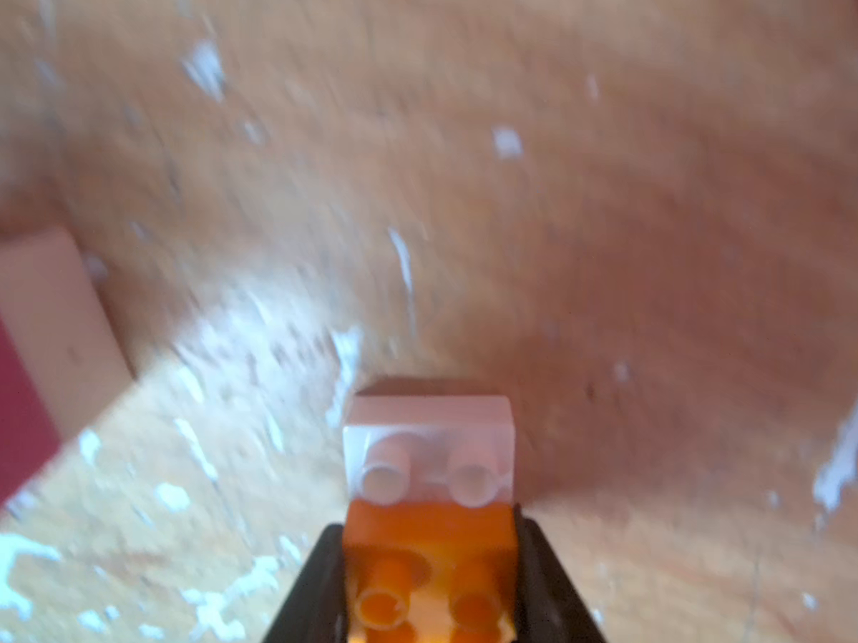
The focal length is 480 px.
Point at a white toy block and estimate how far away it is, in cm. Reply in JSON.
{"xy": [428, 447], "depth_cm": 8.8}
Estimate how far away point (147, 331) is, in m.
0.094
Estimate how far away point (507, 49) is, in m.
0.077
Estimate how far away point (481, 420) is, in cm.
8.9
